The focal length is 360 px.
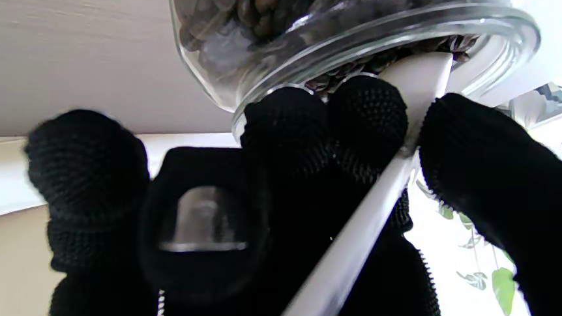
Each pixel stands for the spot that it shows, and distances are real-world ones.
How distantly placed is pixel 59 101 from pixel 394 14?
318mm

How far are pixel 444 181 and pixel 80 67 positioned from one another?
0.932 feet

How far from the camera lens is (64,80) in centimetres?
28.1

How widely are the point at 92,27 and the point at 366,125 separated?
0.232 m

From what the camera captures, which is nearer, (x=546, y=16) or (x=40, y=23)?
(x=40, y=23)

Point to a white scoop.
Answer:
[360, 222]

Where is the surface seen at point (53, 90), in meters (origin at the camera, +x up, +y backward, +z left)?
(0.057, -0.291, 0.195)

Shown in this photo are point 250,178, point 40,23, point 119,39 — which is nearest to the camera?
point 250,178

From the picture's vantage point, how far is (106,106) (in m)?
0.338

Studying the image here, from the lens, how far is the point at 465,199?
0.075m

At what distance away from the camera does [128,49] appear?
267 millimetres

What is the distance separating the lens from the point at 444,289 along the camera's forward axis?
622 millimetres

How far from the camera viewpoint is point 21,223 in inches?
13.25

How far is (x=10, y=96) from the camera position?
28.1 centimetres

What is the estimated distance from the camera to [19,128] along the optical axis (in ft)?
1.085

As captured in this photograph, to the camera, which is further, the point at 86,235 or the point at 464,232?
the point at 464,232

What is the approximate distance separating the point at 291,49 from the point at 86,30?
21.0cm

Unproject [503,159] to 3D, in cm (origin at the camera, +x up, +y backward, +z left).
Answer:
(0.0, -6.9, -4.2)
